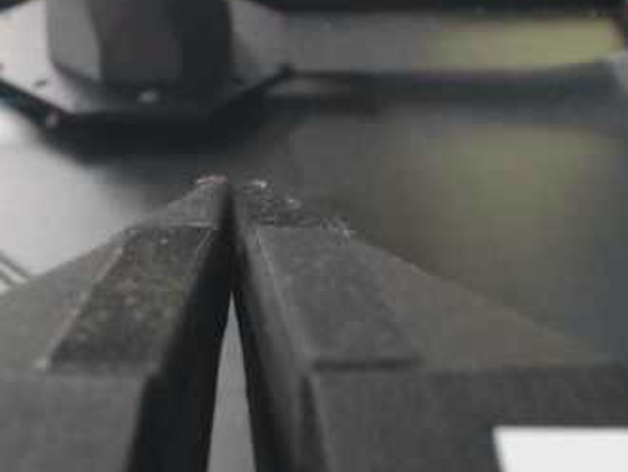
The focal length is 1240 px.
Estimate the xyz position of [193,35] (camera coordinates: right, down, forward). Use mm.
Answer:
(-72, -120, 732)

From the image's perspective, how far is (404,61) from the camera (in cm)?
88.2

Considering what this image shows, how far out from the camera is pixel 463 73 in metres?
0.866

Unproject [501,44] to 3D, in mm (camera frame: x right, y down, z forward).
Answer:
(138, -141, 918)

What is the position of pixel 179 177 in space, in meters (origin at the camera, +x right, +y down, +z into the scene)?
(-0.079, -0.034, 0.724)

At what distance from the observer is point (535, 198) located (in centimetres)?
73.3

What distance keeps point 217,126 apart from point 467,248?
18.8 cm

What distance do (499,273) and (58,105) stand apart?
277 millimetres

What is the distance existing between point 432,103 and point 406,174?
0.097 metres

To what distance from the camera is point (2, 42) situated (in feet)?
2.614

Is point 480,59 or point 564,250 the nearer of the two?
point 564,250

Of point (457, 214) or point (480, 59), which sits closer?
point (457, 214)

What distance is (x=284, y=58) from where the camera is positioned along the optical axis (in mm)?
808

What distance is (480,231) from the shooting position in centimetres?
70.1

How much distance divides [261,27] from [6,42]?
173mm

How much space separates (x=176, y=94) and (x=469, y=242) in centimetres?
20.1

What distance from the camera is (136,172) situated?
724 millimetres

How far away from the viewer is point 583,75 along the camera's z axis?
2.880 feet

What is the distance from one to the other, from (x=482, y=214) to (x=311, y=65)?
21.1cm

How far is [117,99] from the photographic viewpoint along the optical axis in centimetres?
73.9
